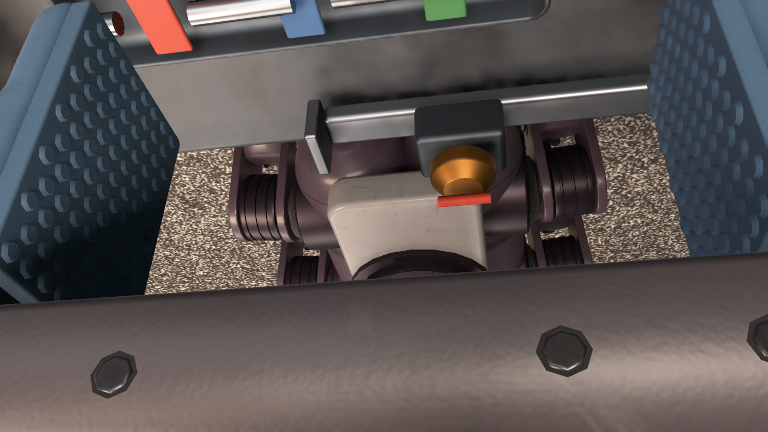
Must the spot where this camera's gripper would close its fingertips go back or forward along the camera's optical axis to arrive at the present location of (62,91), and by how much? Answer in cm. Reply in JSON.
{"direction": "back", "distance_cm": 1.9}

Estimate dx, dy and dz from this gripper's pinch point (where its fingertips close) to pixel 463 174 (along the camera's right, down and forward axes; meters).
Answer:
(0.041, 0.008, 0.245)

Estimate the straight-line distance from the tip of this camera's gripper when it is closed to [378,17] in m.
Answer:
0.25

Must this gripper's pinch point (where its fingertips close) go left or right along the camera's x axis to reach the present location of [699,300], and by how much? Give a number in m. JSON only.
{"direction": "right", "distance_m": 0.028}

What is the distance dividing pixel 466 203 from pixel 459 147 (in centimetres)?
3.0

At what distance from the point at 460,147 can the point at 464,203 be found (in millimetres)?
30

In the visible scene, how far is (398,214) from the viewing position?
84.0 cm

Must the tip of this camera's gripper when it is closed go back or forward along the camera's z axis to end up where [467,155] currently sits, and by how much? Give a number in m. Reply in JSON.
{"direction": "forward", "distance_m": 0.245}

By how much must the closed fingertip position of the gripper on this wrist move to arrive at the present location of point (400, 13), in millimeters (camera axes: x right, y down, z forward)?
(8, -73, 233)

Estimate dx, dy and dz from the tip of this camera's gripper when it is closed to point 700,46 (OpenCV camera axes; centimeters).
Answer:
(4.4, 0.6, -2.8)

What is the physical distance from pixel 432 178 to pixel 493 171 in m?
0.03

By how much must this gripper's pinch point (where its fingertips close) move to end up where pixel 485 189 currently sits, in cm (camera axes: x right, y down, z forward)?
(5.4, 1.6, 25.4)

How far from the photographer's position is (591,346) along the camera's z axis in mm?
63

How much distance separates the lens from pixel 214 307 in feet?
0.23

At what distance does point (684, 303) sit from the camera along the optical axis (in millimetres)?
63

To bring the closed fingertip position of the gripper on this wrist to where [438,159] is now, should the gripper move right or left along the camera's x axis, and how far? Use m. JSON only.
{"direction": "right", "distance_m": 0.029}

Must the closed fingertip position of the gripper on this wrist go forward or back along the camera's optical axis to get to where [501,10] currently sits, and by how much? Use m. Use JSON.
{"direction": "forward", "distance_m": 0.222}

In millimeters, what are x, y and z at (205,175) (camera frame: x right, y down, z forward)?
(-446, -101, 1761)

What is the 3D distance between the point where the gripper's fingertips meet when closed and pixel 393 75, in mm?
284

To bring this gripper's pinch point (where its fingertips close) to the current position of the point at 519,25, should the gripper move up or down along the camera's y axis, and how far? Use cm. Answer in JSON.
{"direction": "up", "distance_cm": 7.1}
